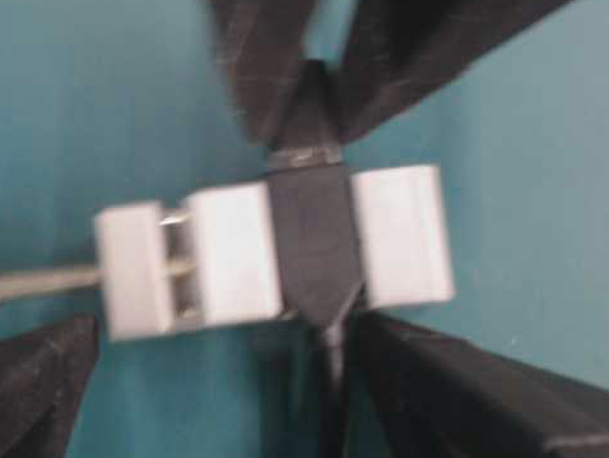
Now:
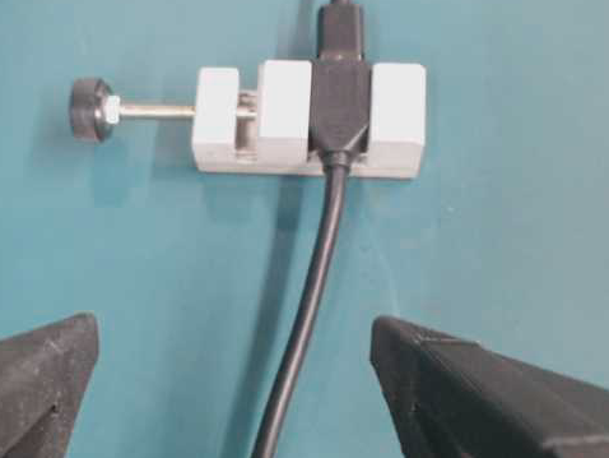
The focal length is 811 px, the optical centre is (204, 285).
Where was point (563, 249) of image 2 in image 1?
out of view
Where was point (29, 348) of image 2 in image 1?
on the gripper
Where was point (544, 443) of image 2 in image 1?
on the gripper
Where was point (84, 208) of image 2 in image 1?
hidden
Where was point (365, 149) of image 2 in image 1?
[359, 304]
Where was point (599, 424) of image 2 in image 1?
on the gripper
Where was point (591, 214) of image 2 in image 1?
out of view
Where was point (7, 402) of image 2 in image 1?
on the gripper
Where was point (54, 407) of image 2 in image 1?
on the gripper
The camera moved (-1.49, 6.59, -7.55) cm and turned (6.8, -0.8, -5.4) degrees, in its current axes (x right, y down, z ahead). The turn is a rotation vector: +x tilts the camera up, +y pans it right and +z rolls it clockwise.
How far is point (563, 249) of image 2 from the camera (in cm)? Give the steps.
In image 1: out of view, so can't triangulate
Depth ~ 23.5 cm
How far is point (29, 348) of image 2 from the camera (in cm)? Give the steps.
In image 1: it moves with the camera, so can't triangulate
Depth ~ 13.3 cm
